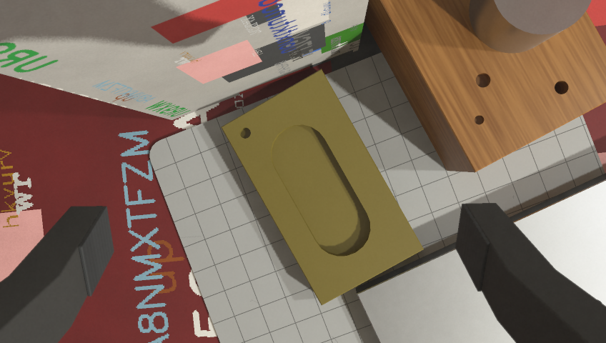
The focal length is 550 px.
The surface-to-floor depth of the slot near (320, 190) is 0.6 cm.
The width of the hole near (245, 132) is 0.6 cm.
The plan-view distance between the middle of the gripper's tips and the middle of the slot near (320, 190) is 0.4 cm.
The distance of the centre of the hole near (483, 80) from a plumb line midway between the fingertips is 9.4 cm.
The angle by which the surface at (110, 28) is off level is 90 deg.
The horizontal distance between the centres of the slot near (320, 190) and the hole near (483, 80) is 9.1 cm.
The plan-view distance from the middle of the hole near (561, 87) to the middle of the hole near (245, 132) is 15.1 cm.
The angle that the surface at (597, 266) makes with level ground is 0 deg.
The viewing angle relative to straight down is 3 deg.
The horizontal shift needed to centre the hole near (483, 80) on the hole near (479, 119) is 1.8 cm.
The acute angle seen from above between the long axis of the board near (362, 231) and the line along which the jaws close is 61 deg.
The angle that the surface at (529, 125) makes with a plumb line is 90 deg.
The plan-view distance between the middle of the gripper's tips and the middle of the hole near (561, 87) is 12.3 cm.
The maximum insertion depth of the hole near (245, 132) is 0.4 cm.
